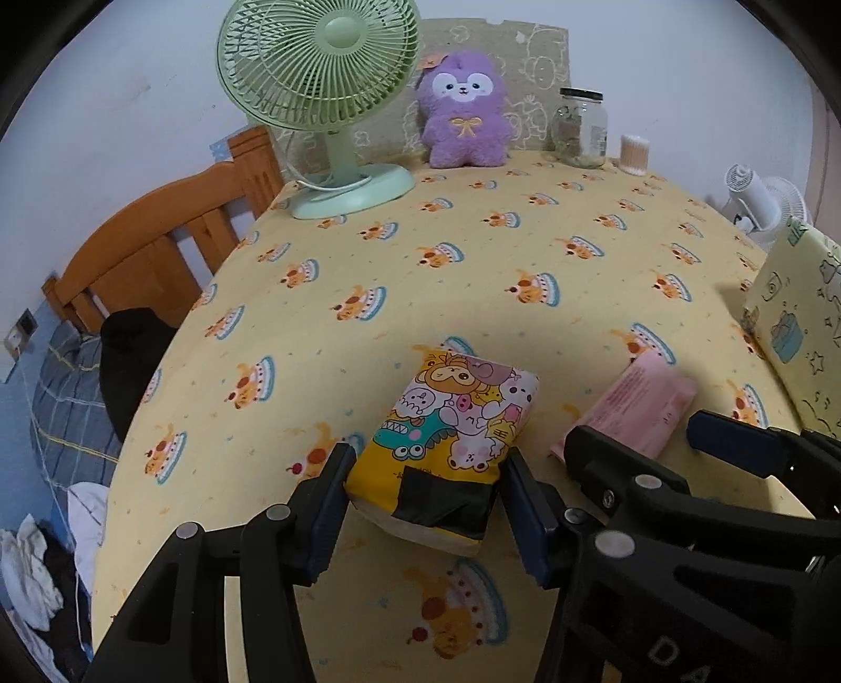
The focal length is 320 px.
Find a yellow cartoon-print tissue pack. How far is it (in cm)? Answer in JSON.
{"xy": [424, 477], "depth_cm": 9.7}
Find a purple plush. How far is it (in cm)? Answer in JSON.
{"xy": [462, 93], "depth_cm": 34.2}
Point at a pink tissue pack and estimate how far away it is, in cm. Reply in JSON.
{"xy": [644, 406], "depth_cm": 12.2}
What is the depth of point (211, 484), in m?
0.132
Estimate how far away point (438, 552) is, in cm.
10.6
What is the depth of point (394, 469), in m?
0.100
